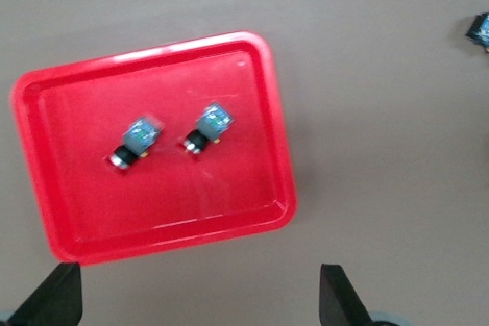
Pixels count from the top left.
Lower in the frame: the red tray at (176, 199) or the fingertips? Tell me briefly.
In the frame, the fingertips appear lower than the red tray at (176, 199).
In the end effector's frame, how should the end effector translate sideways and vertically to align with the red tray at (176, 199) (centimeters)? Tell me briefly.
You'd move 6.0 centimeters to the left and 8.1 centimeters down.
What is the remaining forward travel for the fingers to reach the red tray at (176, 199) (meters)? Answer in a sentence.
Depth-wise, along the approach, the red tray at (176, 199) lies in front of the fingers by 0.385 meters.
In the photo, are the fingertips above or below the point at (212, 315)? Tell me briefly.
In the photo, the fingertips are above the point at (212, 315).
